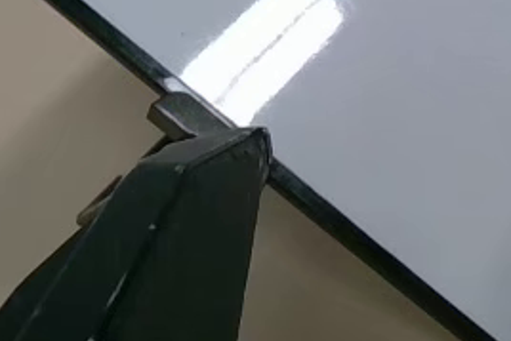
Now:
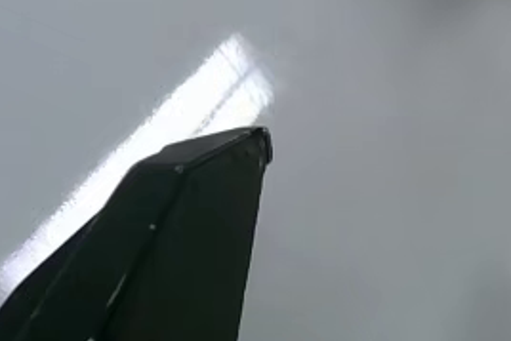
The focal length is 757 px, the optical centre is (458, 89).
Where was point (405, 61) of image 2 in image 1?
out of view
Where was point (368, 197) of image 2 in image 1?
[505, 48]
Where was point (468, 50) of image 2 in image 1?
out of view
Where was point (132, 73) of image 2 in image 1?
out of view
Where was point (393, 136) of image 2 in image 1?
out of view
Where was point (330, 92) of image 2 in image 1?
out of view
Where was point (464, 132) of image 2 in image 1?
out of view
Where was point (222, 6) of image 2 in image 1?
out of view
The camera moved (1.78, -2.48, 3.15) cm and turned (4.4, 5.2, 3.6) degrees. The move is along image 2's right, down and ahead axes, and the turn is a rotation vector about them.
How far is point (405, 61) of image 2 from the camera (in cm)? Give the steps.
Same point in image 1: out of view, so can't triangulate
Depth by eye ≈ 24.1 cm
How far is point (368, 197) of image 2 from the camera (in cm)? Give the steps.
Same point in image 1: (505, 48)
Lens distortion: small
With the camera's turn undone = (505, 48) rotated by (-4.4, -5.2, -3.6) degrees = (435, 105)
Disparity in y = 105 - 197 = -92 px
Pixels from centre = 105 - 89 = 16 px
Depth = (focal length · move down - pixels from centre · move ahead) / disparity = (757 · (-2.48) - 16 · 3.15) / (-92) = (-1877.36 - 50.4) / (-92) = -1927.76 / (-92) = 21.0 cm
